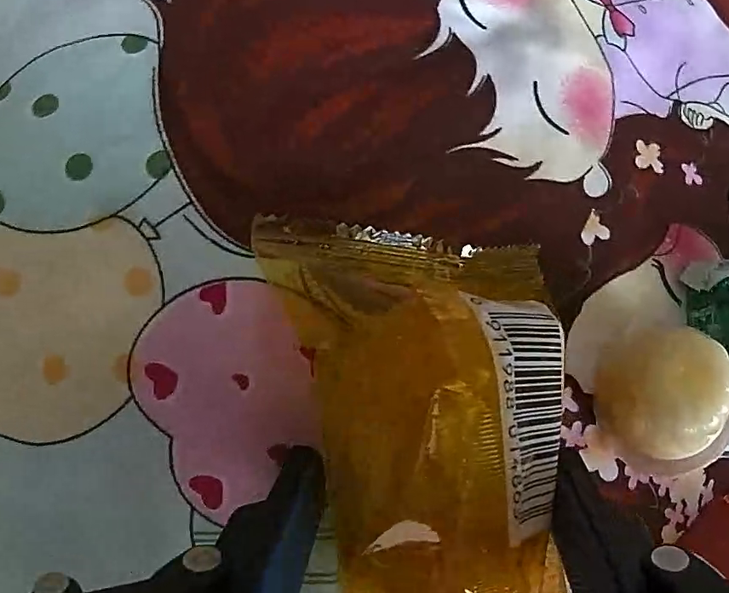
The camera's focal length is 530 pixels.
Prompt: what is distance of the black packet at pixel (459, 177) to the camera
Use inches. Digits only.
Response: black packet not found

